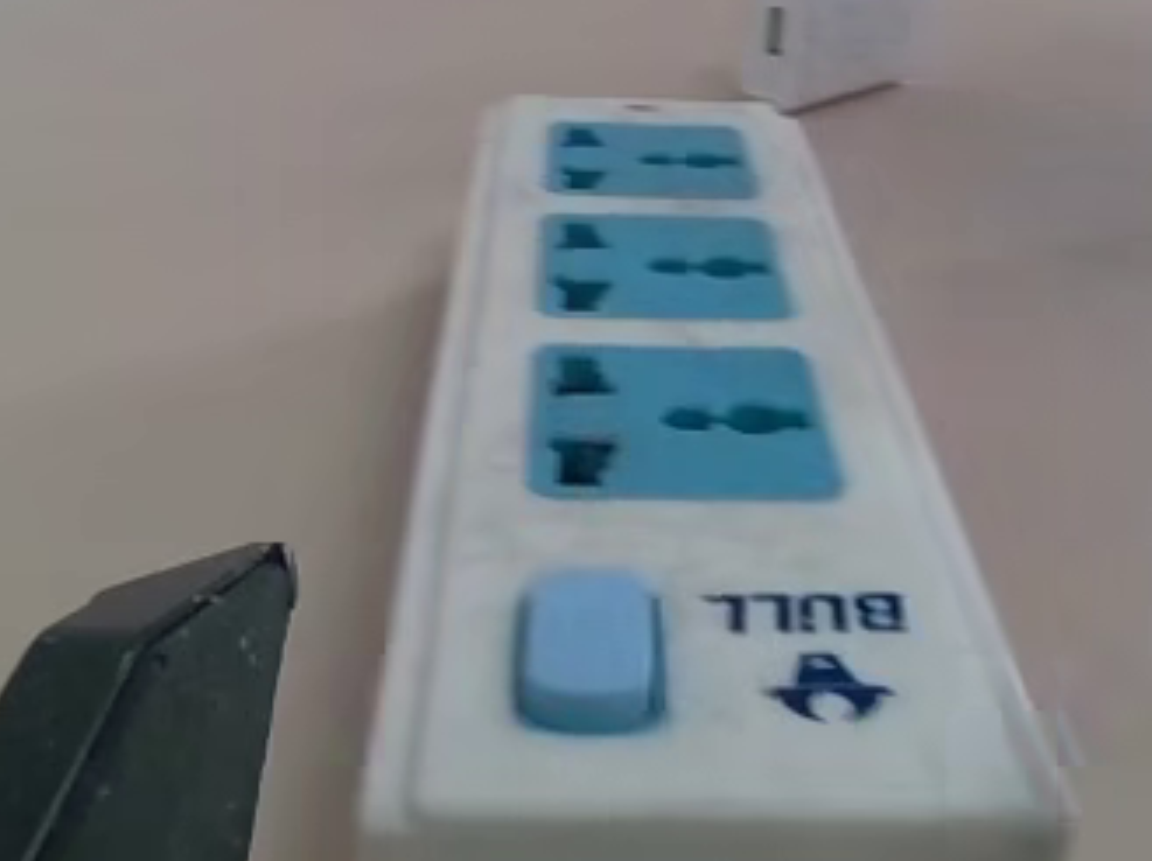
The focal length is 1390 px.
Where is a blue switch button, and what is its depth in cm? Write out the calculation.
Position in the image: (590, 624)
Opposite edges: (516, 651), (660, 651)
Size in the image = 660 − 516 = 144 px
Actual size ≈ 1.2 cm
Depth = focal length × actual size ÷ size in the image = 1390 × 1.2 ÷ 144 = 11.6 cm
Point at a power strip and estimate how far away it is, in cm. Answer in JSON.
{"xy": [705, 750], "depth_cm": 11.5}
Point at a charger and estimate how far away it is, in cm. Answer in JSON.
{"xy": [838, 5], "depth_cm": 33.1}
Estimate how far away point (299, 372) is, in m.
0.235
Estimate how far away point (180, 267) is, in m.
0.266
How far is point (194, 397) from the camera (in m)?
0.228
